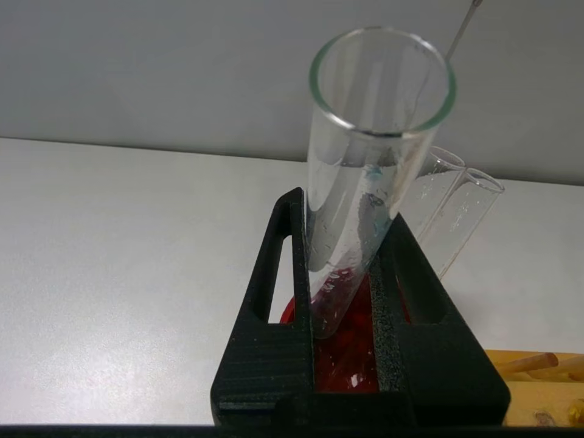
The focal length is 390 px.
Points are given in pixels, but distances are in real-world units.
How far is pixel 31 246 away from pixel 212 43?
7.84 inches

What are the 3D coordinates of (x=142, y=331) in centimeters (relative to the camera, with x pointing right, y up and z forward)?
(-10.2, -7.7, 27.0)

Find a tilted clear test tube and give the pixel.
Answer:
(376, 122)

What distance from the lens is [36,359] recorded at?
0.26 m

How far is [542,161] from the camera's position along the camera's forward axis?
33.8 centimetres

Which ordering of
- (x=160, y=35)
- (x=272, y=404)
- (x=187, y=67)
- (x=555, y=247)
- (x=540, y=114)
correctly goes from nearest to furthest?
(x=272, y=404)
(x=160, y=35)
(x=187, y=67)
(x=540, y=114)
(x=555, y=247)

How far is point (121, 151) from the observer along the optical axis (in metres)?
0.34

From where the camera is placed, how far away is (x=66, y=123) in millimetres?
318

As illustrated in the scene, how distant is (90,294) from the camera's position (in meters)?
0.28

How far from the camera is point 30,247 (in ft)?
0.96

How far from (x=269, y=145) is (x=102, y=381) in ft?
0.70

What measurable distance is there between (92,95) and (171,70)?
70 mm

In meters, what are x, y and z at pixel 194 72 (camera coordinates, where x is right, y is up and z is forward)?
(-0.066, 0.101, 0.269)

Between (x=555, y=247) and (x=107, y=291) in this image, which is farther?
(x=555, y=247)

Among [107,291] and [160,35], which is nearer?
[160,35]

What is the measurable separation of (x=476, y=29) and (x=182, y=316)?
10.47 inches

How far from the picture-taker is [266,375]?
0.07 m

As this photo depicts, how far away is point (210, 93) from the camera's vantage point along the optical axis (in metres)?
0.29
